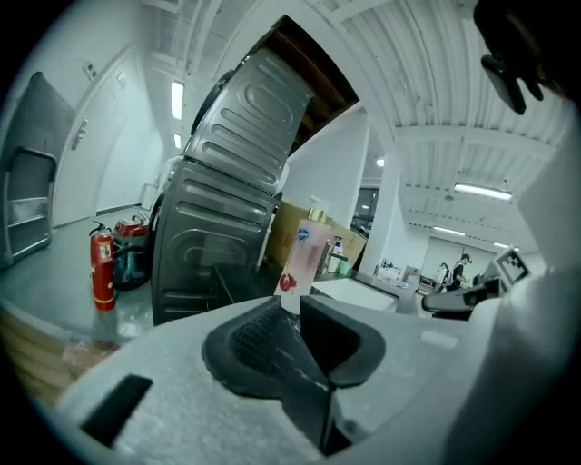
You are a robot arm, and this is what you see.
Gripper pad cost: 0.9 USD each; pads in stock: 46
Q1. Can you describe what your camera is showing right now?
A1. I'm looking through a wide, fisheye view at a bright indoor workspace with white walls and a ribbed white ceiling. My dark gripper jaws are in front, with a pale pink bottle and a cardboard box just beyond them. Large grey ribbed panels stand to the left near a fire extinguisher, and people are visible far off on the right.

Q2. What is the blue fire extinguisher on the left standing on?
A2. The fire extinguisher is red, not blue, and it's standing on the grey floor.

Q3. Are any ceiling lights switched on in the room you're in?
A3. Yes, several are lit.

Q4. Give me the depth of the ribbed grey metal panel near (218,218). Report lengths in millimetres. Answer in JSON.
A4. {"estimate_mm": 572}

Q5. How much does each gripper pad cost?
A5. Each gripper pad costs 0.9 USD.

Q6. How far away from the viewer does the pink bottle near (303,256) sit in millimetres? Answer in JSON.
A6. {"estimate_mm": 254}

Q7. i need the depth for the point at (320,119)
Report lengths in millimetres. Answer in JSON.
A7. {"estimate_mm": 1535}

